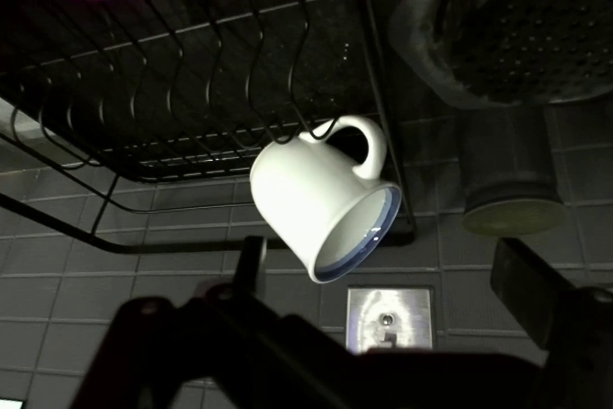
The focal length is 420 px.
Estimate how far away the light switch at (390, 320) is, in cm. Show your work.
Actual size ≈ 6.7 cm
Edge pixels: (346, 320), (433, 320)
Size in the image = 433 − 346 = 87 px
Depth = focal length × actual size / size in the image = 420 × 6.7 / 87 = 32.3 cm
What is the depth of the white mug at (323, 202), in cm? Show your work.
Actual size ≈ 9.1 cm
Edge pixels: (268, 223), (385, 181)
Size in the image = √((385 − 268)² + (223 − 181)²) = 124 px
Depth = focal length × actual size / size in the image = 420 × 9.1 / 124 = 30.8 cm
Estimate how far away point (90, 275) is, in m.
0.449
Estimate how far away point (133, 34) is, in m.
0.257
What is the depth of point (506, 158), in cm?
24.3
